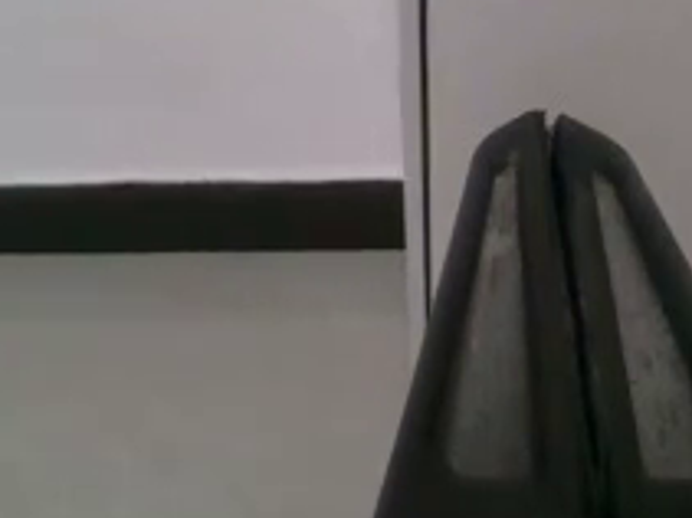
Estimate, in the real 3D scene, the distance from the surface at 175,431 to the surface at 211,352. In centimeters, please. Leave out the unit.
7.6

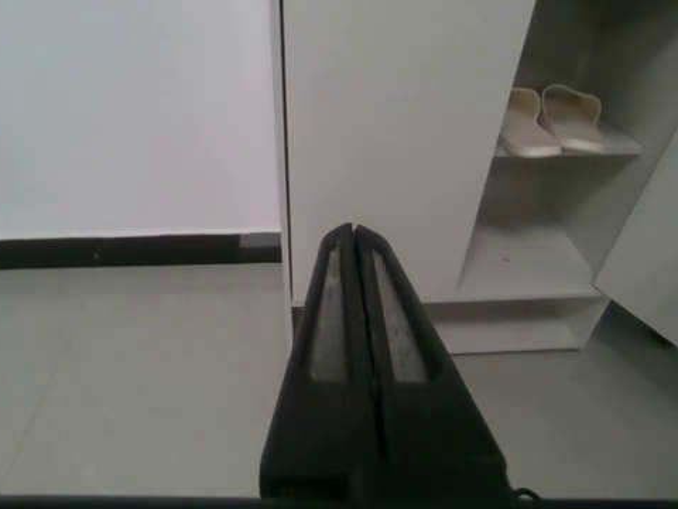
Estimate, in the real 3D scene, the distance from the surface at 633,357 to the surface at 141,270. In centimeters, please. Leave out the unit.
97.3

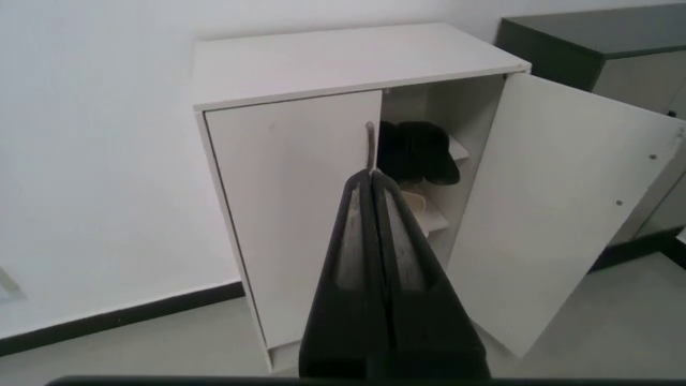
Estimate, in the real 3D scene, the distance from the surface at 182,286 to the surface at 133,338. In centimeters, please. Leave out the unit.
20.6

